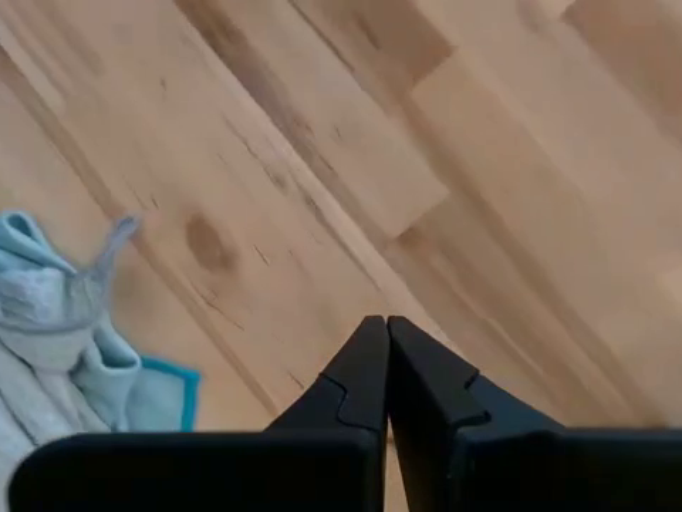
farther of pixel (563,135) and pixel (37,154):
pixel (37,154)
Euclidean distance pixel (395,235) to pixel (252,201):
0.073 m
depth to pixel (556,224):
0.209 m
